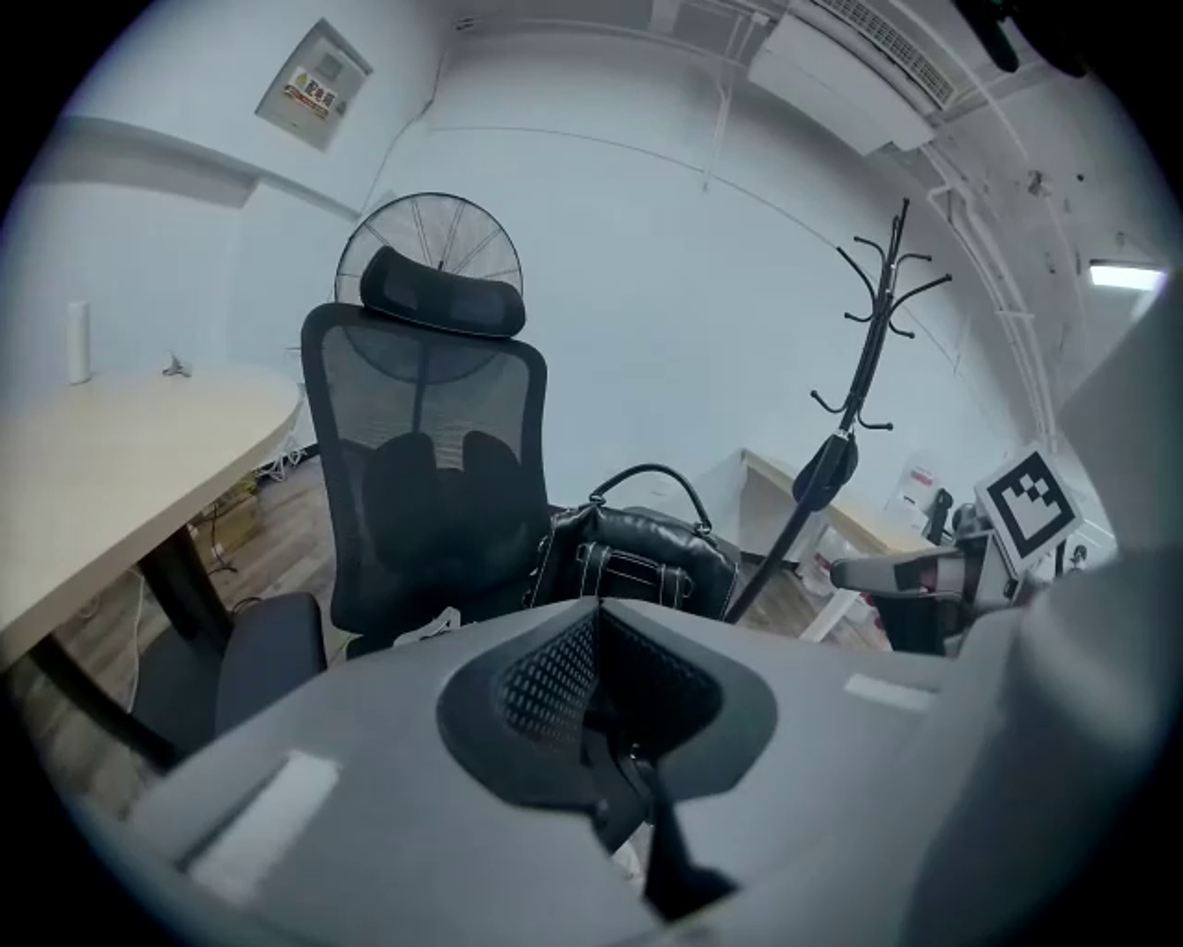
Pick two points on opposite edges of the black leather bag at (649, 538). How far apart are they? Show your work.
Physical span ≈ 14.2 cm
Edges: (551, 532), (726, 544)
Span in pixels = sqrt((726 - 551)^2 + (544 - 532)^2) = 175 px
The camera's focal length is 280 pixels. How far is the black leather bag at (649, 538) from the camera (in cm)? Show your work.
Depth = focal length * physical span / span in pixels = 280 * 14.2 / 175 = 22.7 cm
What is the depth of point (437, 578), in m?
0.454
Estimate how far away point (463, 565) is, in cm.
49.3
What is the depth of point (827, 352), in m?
1.254
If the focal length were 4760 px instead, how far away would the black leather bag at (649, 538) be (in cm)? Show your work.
Depth = focal length * physical span / span in pixels = 4760 * 14.2 / 175 = 386.2 cm
